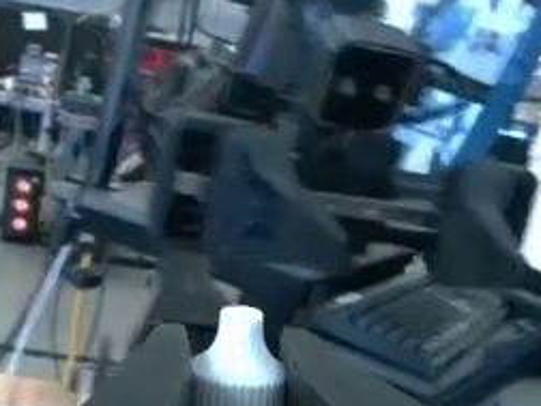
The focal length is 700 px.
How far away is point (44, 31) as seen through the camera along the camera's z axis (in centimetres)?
507.8

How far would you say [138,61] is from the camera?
38.62 inches

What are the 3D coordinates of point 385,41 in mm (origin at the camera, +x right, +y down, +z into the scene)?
(52, -75, 341)

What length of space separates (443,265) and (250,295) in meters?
0.100

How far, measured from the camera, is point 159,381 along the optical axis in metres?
0.083

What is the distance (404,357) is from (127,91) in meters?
0.523

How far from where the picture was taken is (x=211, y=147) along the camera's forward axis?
31.1 centimetres

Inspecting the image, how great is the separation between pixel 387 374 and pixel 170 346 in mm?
707

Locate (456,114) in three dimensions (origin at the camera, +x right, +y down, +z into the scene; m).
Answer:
(0.287, -0.138, 1.160)

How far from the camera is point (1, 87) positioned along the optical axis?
5097mm

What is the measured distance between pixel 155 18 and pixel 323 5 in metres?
0.653

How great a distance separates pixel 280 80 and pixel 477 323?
65.5 cm

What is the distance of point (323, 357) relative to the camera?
0.313 ft

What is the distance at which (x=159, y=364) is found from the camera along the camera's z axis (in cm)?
8.9

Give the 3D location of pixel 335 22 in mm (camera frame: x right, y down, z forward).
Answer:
(30, -88, 352)

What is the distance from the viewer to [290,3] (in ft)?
1.305

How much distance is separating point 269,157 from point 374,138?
79mm

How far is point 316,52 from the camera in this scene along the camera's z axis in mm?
360
